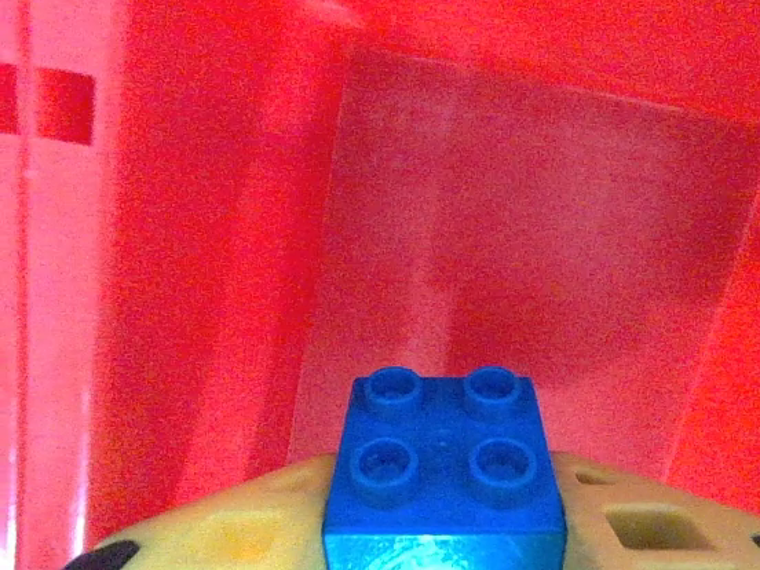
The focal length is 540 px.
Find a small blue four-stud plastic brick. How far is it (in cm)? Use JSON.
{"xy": [444, 477], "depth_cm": 7.3}
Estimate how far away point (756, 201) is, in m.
0.121
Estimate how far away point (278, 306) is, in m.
0.112
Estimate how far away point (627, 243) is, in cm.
12.6
